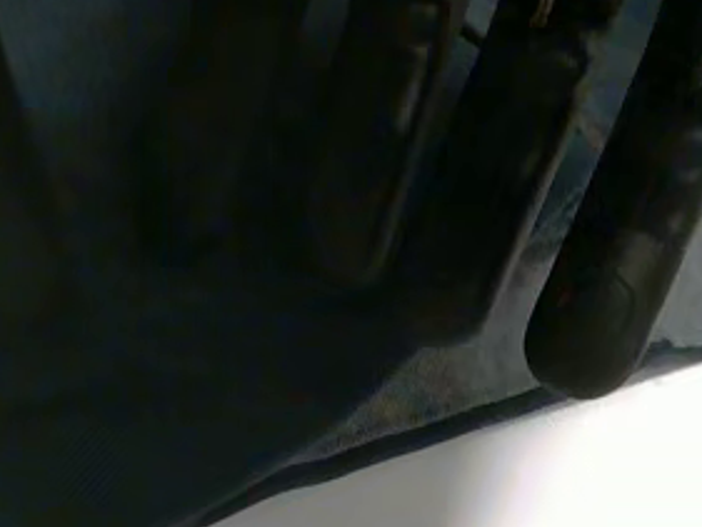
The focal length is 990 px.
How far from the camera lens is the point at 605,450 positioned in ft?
0.61

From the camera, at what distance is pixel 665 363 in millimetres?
215

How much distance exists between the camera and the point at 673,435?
0.661 ft

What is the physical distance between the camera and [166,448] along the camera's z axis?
131mm

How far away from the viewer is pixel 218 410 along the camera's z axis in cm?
13.8

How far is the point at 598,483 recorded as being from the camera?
181mm

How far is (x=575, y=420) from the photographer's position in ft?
0.62

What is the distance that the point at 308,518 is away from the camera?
0.466ft

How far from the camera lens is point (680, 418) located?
0.678 ft
